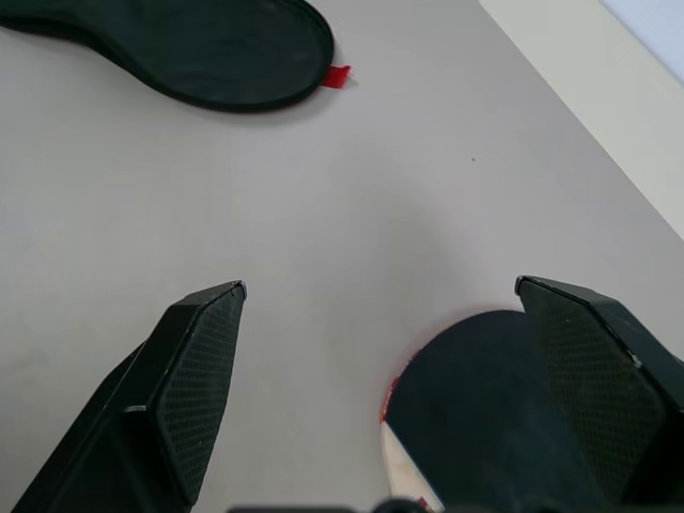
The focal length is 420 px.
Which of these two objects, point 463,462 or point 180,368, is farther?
point 463,462

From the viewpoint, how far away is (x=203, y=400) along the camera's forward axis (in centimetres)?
7.6

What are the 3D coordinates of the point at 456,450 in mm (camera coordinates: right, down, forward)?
(53, 85, 184)

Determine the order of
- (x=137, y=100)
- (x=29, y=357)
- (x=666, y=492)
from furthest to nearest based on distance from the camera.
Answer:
(x=137, y=100)
(x=29, y=357)
(x=666, y=492)

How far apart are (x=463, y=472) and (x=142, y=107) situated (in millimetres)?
250

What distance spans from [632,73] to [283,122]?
0.323 metres

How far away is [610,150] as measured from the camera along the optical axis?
0.360m

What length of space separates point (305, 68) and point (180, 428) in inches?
10.48

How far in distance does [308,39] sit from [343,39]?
26 mm

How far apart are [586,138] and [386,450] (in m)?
0.293

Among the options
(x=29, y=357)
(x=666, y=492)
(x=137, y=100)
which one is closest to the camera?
(x=666, y=492)

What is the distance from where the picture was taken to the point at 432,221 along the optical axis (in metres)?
0.248

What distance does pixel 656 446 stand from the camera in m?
0.061

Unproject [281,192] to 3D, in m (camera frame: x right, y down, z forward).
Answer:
(-0.030, -0.035, 0.233)

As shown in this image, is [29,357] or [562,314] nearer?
[562,314]

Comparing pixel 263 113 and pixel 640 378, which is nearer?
pixel 640 378

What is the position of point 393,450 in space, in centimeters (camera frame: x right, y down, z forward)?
(2.5, 8.4, 18.0)

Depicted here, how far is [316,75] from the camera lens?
0.282 metres

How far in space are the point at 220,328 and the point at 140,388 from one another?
0.99 inches

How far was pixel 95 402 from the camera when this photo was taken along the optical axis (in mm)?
61

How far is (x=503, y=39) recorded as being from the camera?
0.367 meters

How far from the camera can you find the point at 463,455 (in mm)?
183

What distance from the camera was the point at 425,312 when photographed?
0.727 feet
